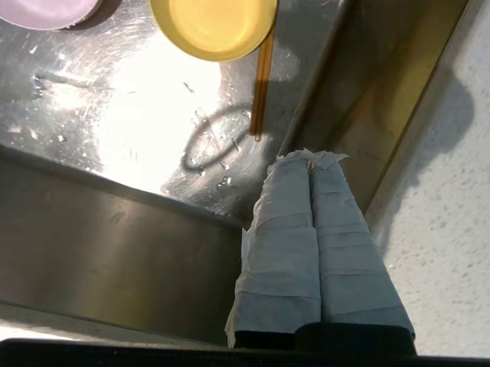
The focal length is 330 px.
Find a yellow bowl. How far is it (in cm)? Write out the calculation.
Location: (217, 28)
Edge pixels: (162, 30), (269, 30)
Size in pixels = 269 - 162 = 107 px
Physical size: about 11.0 cm
Distance from the camera = focal length * physical size / size in pixels = 330 * 11.0 / 107 = 33.9 cm
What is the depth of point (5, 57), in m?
0.338
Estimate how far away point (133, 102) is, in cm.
36.6
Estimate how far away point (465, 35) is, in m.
0.201
